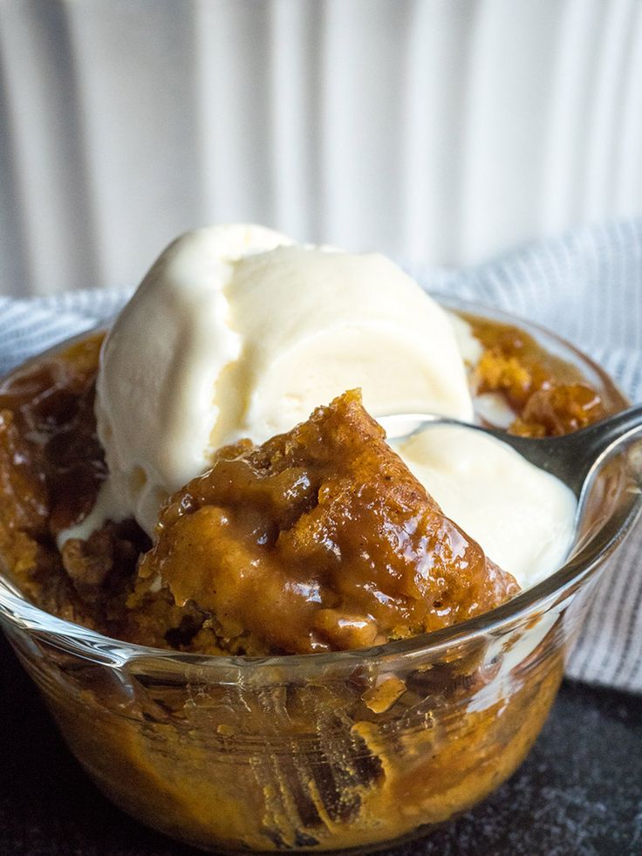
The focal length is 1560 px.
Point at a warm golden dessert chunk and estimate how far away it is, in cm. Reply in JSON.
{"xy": [317, 543], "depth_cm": 20.9}
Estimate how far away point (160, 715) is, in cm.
21.9
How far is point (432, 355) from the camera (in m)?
0.252
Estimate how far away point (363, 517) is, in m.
0.209
